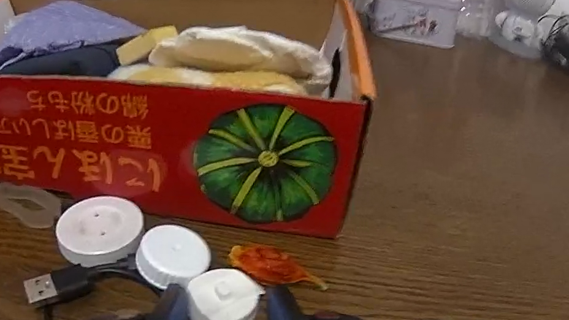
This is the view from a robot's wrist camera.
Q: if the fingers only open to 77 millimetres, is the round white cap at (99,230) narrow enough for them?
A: yes
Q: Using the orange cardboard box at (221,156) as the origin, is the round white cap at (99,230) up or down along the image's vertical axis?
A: down
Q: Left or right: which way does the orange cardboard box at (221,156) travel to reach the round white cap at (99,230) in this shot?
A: left
